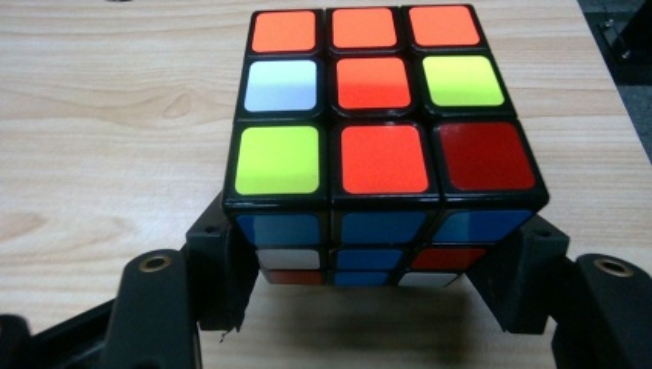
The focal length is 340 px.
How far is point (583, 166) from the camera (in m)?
0.120
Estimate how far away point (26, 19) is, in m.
0.197
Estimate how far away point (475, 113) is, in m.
0.062
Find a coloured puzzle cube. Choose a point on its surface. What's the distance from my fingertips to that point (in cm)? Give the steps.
Where the fingertips would meet: pixel (351, 203), depth ≈ 11.2 cm
Coloured puzzle cube: pixel (383, 180), depth ≈ 5.6 cm
Ahead = object depth − fingertip depth = 5.6 − 11.2 = -5.6 cm
Right of the fingertips ≈ 0.1 cm
Down from the fingertips ≈ -0.7 cm
Straight-line distance = √(ahead² + right² + down²) = √((-5.6)² + 0.1² + (-0.7)²) = 5.6 cm
